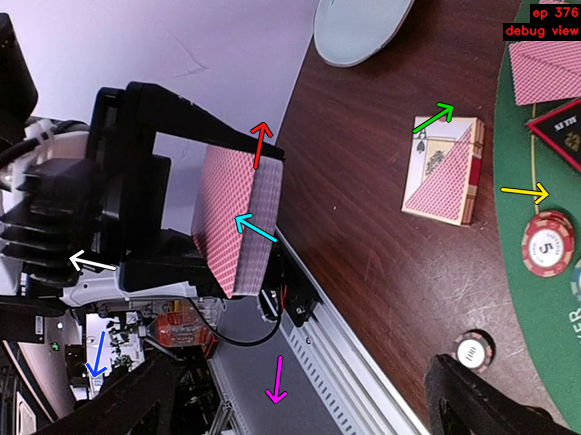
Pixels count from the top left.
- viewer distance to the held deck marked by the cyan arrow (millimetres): 125
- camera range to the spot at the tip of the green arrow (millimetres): 251
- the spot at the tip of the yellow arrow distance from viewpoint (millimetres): 176
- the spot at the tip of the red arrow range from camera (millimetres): 566
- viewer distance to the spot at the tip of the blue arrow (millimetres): 2579
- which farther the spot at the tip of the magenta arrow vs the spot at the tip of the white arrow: spot at the tip of the magenta arrow
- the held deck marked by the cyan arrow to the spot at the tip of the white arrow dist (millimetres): 67
